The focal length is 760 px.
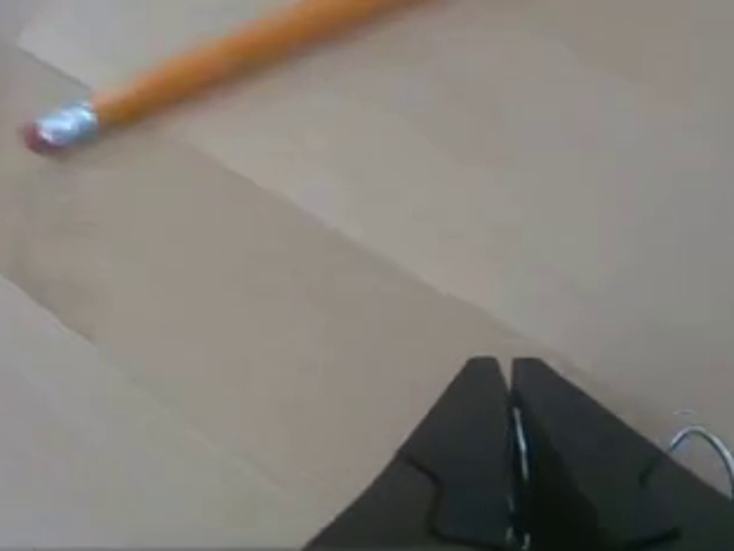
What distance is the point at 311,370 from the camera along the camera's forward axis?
151mm

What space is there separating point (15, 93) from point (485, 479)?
17.3cm

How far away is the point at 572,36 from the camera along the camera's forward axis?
145 millimetres

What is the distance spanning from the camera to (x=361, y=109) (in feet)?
0.523

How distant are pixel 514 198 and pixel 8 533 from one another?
12.7 cm

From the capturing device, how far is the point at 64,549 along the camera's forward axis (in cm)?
16.9

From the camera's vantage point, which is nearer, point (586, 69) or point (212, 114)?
point (586, 69)

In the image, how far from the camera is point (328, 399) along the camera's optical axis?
0.149 m

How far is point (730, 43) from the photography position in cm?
13.3

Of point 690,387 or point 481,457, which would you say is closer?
point 481,457

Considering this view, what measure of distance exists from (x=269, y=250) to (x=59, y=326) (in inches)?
2.08

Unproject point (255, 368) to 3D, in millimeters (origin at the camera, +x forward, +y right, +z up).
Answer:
(156, -22, -18)

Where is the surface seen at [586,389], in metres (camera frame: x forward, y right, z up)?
(0.131, 0.038, -0.020)

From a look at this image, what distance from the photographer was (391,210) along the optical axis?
0.152 meters

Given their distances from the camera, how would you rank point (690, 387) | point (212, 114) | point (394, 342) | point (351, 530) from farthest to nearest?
point (212, 114) > point (394, 342) > point (690, 387) > point (351, 530)

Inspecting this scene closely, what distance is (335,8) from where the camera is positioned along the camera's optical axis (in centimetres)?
16.0

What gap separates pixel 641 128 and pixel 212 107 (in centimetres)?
9.2

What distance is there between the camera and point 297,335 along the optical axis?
0.154 m

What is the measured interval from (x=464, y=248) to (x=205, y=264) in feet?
0.185

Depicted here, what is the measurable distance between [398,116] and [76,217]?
3.11 inches

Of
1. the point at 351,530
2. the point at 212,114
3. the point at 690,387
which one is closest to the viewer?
the point at 351,530

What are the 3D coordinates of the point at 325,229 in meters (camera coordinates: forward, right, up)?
(0.157, -0.008, 0.009)

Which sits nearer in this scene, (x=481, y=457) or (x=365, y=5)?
(x=481, y=457)
